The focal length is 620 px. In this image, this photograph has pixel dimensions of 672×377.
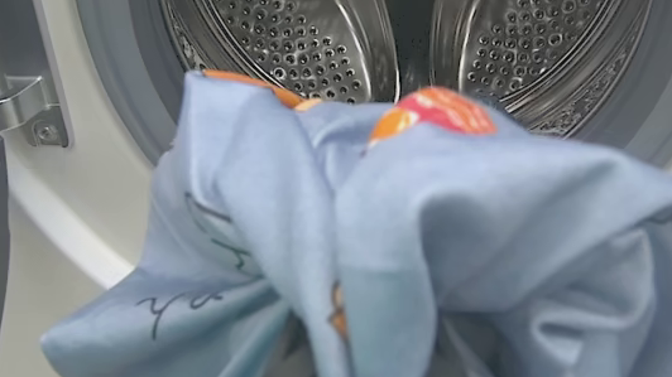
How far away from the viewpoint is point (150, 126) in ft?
1.15

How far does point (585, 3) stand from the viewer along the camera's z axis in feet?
2.11

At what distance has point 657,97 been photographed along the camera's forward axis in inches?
12.55

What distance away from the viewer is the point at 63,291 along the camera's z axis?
1.320ft

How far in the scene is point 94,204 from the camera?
0.39 metres

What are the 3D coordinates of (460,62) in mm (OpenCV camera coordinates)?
(138, -139, 684)

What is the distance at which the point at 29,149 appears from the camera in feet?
1.19

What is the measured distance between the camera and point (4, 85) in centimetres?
33.0

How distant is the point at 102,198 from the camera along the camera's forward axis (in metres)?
0.38

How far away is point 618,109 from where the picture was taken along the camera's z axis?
13.41 inches
